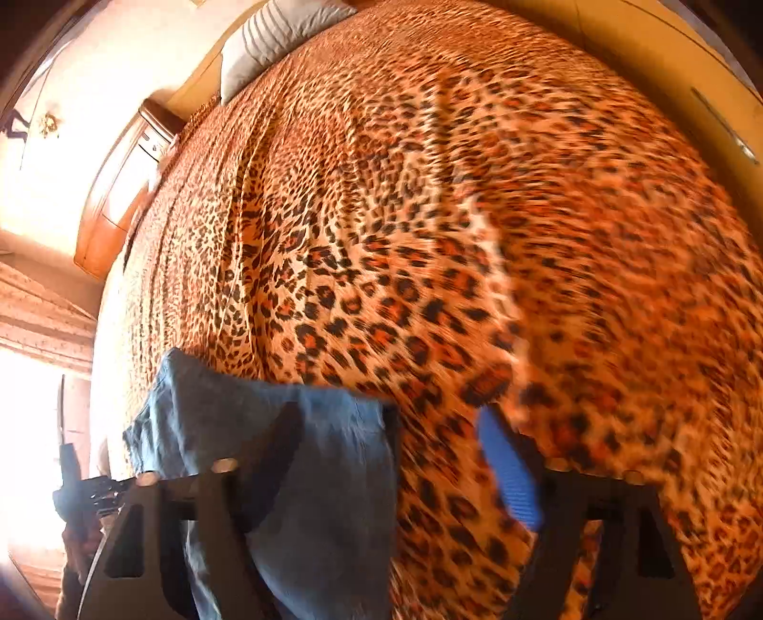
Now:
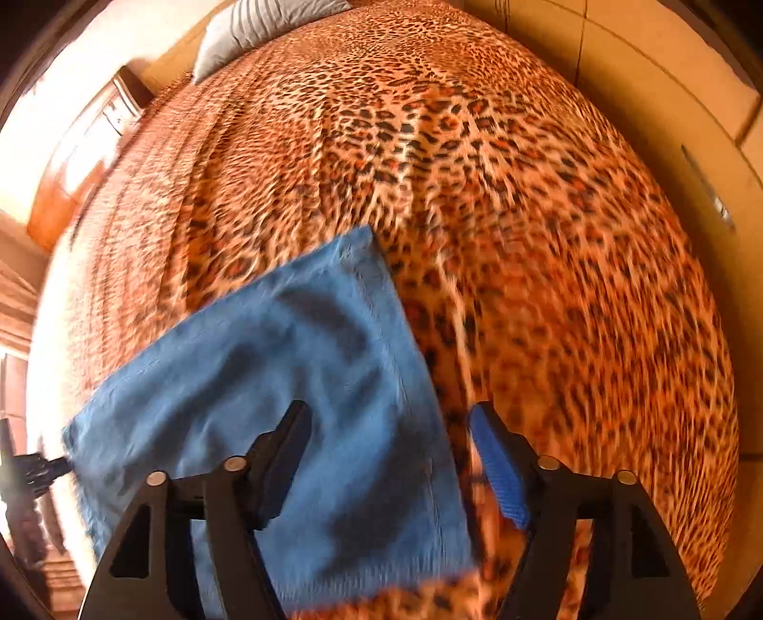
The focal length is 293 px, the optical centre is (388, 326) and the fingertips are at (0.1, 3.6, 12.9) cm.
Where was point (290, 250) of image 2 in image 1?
[337, 216]
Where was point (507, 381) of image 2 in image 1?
[541, 296]
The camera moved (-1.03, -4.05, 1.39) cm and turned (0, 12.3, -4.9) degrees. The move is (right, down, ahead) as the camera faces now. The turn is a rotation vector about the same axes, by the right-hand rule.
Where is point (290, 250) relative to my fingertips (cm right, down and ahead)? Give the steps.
In image 1: (337, 216)
Lens distortion: small
With the camera's turn undone = (337, 216) rotated by (0, -12.3, 4.9) degrees = (279, 202)
Shift in y = 202 - 250 = -48 px
Pixels from centre = 202 - 326 = -124 px
Depth = (focal length * move down - pixels from centre * move ahead) / shift = (293 * (-4.05) - (-124) * 1.39) / (-48) = (-1186.65 - (-172.36)) / (-48) = -1014.29 / (-48) = 21.1 cm
Right of the camera ≈ -7.6 cm
Down from the camera ≈ -5.9 cm
Offset = (right, down, depth) - fingertips = (-7.6, -5.9, 21.1) - (0.1, 3.6, 12.9) = (-7.7, -9.5, 8.2) cm
Between the fingers? no
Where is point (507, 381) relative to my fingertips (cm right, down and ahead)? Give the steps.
In image 1: (541, 296)
Lens distortion: too large to triangulate
Estimated depth ≈ 15.2 cm
Right of the camera ≈ 6.6 cm
Down from the camera ≈ 3.1 cm
Offset = (right, down, depth) - fingertips = (6.6, 3.1, 15.2) - (0.1, 3.6, 12.9) = (6.5, -0.5, 2.3) cm
Between the fingers? no
